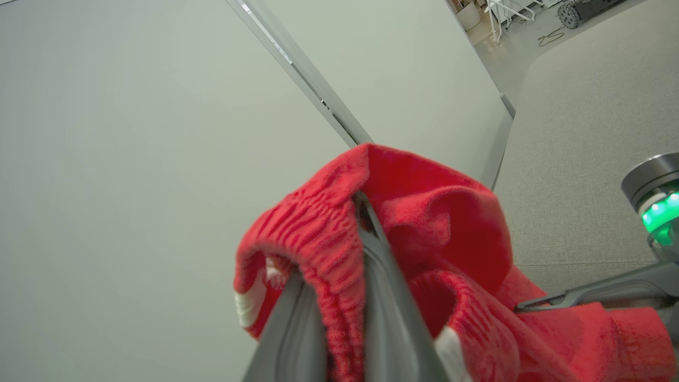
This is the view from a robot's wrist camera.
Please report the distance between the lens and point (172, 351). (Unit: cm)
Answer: 42.0 centimetres
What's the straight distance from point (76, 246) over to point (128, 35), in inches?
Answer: 14.9 inches
